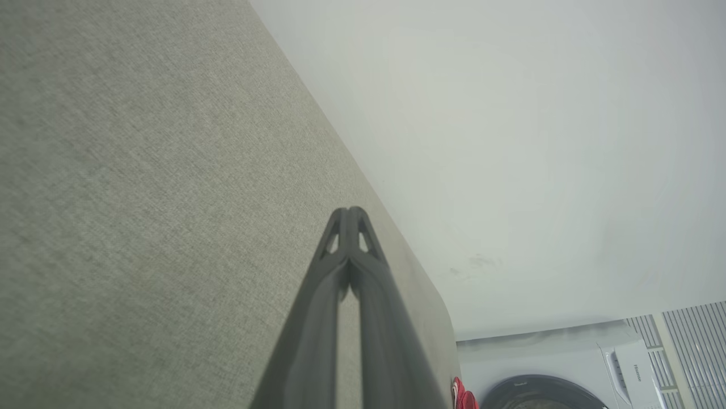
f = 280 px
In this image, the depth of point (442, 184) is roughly 73 centimeters.
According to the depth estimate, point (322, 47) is 55 centimeters from the camera.
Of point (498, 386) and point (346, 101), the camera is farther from point (498, 386).
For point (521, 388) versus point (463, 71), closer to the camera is point (463, 71).
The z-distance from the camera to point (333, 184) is 36 centimeters.
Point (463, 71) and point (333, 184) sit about 39 centimeters from each other.
